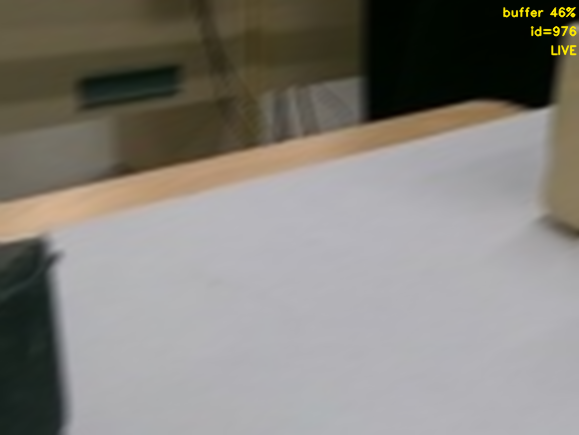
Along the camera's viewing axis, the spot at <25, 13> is 1.454 m out.
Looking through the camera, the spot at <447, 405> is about 0.310 m away.
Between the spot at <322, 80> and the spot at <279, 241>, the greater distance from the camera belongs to the spot at <322, 80>.
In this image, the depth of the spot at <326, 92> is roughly 2.047 m.
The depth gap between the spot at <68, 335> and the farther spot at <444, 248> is 0.084 m.
